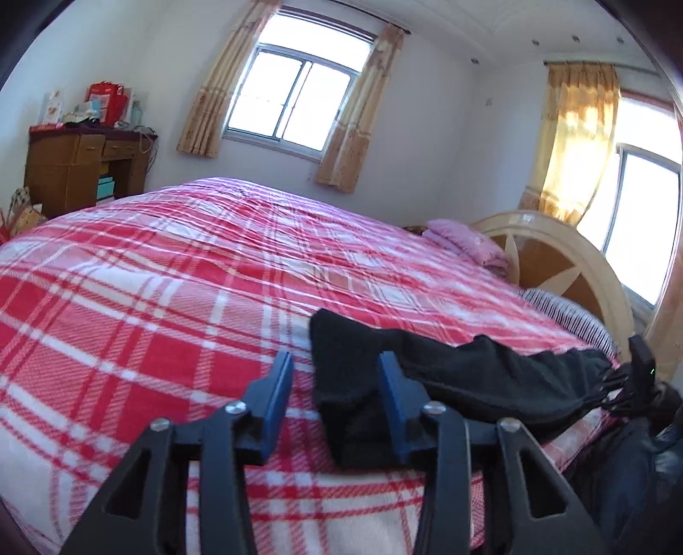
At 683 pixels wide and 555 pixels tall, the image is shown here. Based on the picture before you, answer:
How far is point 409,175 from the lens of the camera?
2.34 m

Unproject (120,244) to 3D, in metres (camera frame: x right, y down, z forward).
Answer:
(-0.212, -0.046, 0.191)

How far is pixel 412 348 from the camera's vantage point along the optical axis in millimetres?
205

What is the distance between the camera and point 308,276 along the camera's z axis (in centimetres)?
32.9

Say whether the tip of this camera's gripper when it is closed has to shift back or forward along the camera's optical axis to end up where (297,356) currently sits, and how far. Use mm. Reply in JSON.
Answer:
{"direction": "forward", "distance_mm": 47}

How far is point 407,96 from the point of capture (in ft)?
6.46

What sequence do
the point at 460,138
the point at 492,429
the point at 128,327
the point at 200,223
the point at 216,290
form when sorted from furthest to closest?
the point at 460,138
the point at 200,223
the point at 216,290
the point at 128,327
the point at 492,429

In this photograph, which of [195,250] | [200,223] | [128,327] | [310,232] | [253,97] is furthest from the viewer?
[253,97]

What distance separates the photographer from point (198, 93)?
1503 millimetres

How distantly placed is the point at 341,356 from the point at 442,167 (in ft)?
9.22

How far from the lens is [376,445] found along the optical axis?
11.8 centimetres

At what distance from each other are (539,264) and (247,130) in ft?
8.24

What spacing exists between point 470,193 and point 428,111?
0.97 metres

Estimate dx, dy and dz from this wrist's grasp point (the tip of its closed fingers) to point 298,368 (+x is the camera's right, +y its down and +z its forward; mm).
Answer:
(-24, 16, 37)

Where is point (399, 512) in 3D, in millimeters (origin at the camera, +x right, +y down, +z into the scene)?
(34, 115, 97)

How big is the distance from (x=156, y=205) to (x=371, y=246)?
0.53 metres

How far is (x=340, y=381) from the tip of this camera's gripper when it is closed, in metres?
0.03

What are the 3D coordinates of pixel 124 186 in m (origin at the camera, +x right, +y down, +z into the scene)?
(-1.694, -0.843, 1.466)

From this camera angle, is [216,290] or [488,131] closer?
[216,290]

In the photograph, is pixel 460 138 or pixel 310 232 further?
pixel 460 138

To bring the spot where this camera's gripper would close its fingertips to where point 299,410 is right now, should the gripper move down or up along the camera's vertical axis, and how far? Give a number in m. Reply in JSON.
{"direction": "down", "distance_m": 0.033}

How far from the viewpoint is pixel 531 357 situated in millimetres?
340

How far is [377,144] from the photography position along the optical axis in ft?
7.05

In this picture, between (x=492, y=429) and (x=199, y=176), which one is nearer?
(x=492, y=429)

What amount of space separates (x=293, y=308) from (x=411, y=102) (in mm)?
2706

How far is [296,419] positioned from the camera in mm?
130

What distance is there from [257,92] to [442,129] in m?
1.88
